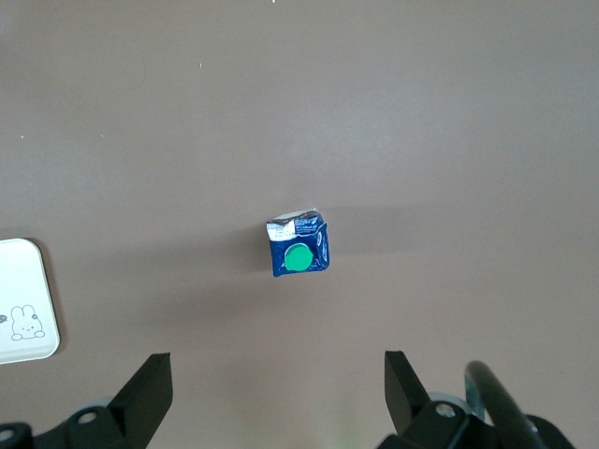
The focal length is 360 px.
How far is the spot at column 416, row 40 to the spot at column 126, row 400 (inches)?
approx. 25.2 in
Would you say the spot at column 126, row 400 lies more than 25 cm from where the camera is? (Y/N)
N
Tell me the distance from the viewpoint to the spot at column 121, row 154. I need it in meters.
approx. 0.609 m
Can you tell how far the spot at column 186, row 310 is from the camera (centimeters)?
approx. 64.3 cm
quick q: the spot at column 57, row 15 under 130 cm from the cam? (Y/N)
Y
